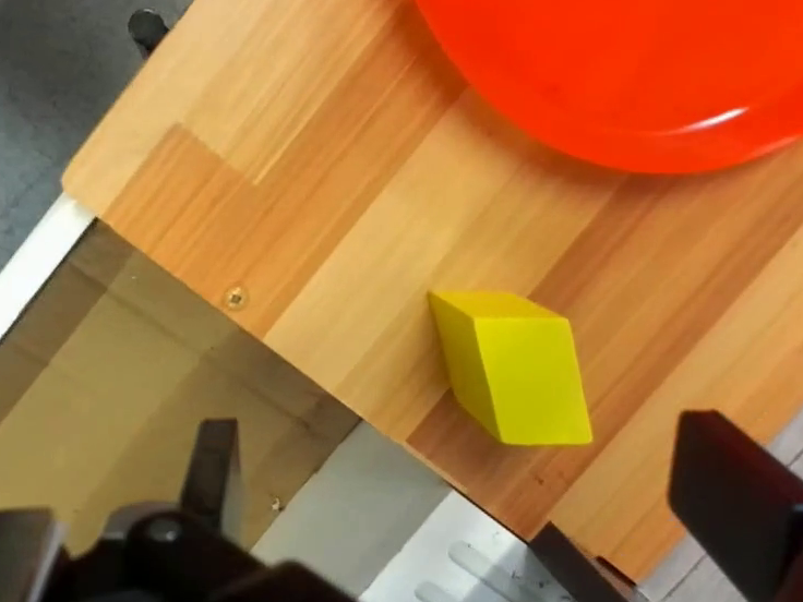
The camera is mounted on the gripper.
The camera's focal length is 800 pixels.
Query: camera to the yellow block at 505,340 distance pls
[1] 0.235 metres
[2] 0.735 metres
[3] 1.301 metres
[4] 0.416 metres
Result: 1
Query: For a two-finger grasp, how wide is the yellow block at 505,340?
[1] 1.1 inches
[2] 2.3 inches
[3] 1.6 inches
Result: 3
